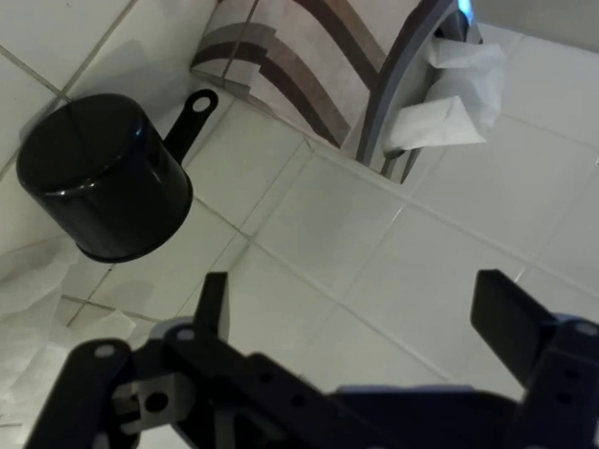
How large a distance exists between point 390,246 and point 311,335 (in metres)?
0.108

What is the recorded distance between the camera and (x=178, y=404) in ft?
0.372

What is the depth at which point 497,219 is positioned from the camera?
405mm

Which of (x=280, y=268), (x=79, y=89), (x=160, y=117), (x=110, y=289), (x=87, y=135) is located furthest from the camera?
(x=280, y=268)

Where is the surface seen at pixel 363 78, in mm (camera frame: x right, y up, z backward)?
(33, 77, -244)

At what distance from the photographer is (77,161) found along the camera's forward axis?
22.1 centimetres

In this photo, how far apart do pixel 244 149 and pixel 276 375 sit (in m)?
0.318

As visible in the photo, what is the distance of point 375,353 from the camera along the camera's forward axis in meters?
0.396

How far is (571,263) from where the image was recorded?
14.81 inches

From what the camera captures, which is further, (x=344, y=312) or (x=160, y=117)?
(x=344, y=312)

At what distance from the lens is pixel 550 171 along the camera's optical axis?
0.405m

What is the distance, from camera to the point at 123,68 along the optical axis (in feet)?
0.882

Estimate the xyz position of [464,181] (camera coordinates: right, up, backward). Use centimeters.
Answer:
(14.7, 3.8, -42.4)

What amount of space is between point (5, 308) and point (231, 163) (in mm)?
200

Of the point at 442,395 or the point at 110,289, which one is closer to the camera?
the point at 442,395

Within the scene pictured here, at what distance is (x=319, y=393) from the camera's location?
0.284 feet

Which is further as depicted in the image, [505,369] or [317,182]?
[317,182]

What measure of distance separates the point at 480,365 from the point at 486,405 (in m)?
0.304

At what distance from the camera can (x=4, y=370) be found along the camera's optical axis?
28.1cm

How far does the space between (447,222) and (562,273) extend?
0.095 meters

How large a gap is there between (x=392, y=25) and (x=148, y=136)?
0.138m

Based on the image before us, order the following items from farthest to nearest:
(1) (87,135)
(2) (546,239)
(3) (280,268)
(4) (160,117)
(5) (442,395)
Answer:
(3) (280,268)
(2) (546,239)
(4) (160,117)
(1) (87,135)
(5) (442,395)

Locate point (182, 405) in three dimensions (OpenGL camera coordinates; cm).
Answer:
(-3.0, -4.6, -11.4)
